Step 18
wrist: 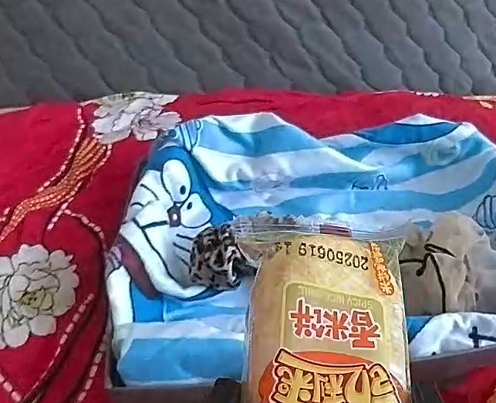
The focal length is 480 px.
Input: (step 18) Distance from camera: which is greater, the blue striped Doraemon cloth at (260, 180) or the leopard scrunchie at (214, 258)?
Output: Farther: the blue striped Doraemon cloth
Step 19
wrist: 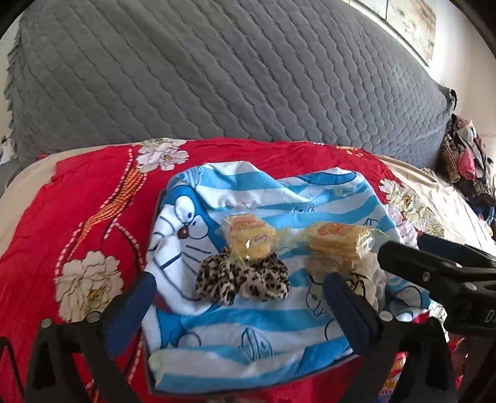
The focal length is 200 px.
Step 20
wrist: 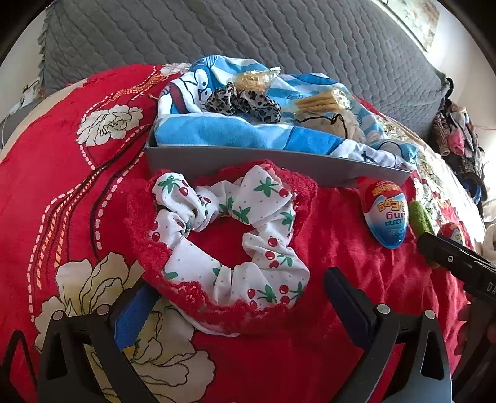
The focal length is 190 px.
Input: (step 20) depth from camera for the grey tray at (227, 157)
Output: About 13.4 centimetres from the camera.
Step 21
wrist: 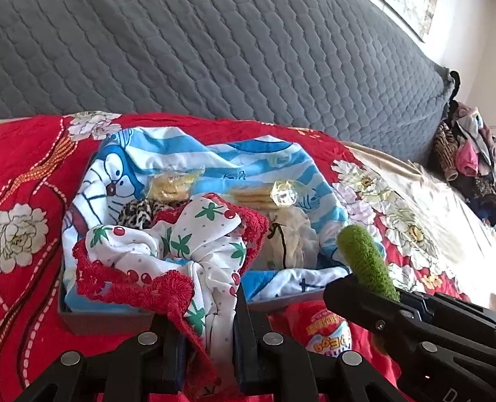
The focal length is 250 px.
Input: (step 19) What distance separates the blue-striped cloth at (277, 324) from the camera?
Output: Somewhere near 15.8 centimetres.
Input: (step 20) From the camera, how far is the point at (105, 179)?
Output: Roughly 13.0 centimetres from the viewpoint.
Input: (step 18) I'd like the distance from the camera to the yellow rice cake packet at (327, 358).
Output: Roughly 10.4 centimetres from the viewpoint.
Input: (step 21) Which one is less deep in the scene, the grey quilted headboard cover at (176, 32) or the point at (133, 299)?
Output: That's the point at (133, 299).
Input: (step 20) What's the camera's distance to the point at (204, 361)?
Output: The point at (204, 361) sits about 8.0 centimetres away.
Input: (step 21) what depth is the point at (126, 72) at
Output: It's 46.1 centimetres away.
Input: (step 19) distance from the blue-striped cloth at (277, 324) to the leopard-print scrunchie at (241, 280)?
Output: They're about 6.2 centimetres apart.
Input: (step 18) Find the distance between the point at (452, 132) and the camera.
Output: Depth: 38.1 centimetres.
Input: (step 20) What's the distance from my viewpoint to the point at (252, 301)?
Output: It's 9.0 centimetres away.
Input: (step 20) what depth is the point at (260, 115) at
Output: It's roughly 19.4 centimetres from the lens.
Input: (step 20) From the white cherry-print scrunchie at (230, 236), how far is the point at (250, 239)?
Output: 1.7 centimetres or so.
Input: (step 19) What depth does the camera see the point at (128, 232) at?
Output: Looks like 20.5 centimetres.
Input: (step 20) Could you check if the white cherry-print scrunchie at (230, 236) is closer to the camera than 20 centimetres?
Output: Yes.
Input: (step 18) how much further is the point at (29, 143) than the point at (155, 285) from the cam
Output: 18.0 centimetres behind.
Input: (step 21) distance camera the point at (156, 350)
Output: The camera is 6.9 centimetres from the point at (156, 350).
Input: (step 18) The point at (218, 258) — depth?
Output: 27.5 centimetres from the camera.
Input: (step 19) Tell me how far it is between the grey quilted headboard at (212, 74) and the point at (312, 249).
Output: 42.6 centimetres or so.
